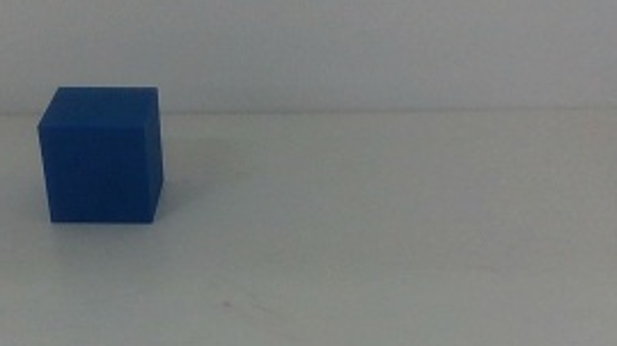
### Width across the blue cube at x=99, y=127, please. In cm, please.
5.6 cm

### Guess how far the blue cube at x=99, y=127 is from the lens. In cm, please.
48.7 cm

